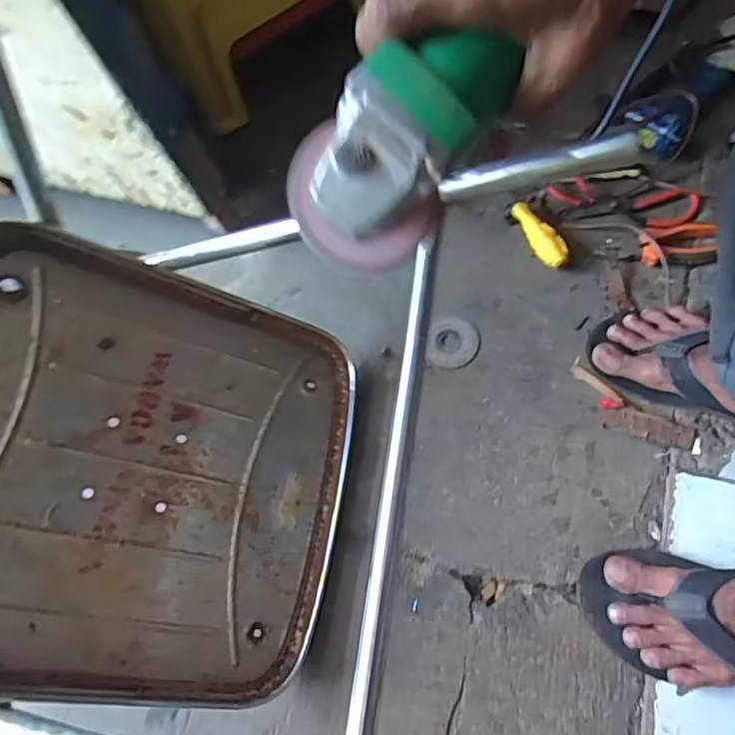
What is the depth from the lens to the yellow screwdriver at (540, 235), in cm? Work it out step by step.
Edges: (521, 201), (561, 268)
Physical size across the view ≈ 9.9 cm
Apparent size = √((561 - 521)² + (268 - 201)²) = 78 px
Focal length ≈ 580 px
Distance from the camera = focal length · physical size / apparent size = 580 · 9.9 / 78 = 73.6 cm
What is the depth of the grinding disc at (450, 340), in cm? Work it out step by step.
Edges: (427, 343), (481, 343)
Physical size across the view ≈ 6.4 cm
Apparent size = 481 - 427 = 54 px
Distance from the camera = focal length · physical size / apparent size = 580 · 6.4 / 54 = 68.7 cm
